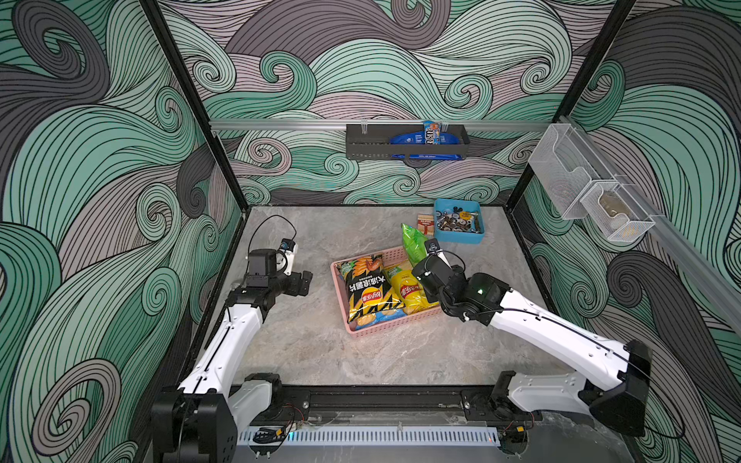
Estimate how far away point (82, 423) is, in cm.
55.8
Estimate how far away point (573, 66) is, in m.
0.837
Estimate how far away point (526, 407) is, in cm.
60.6
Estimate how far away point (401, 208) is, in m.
1.241
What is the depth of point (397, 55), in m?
0.821
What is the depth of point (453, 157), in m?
0.912
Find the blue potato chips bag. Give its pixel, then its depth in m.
(383, 317), 0.865 m
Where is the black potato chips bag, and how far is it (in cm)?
(370, 291), 82.7 cm
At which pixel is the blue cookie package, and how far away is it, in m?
(412, 138), 0.947 m
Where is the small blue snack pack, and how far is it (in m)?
(432, 130), 0.925 m
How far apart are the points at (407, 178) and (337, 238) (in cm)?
39.3
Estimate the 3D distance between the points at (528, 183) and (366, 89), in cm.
75.8
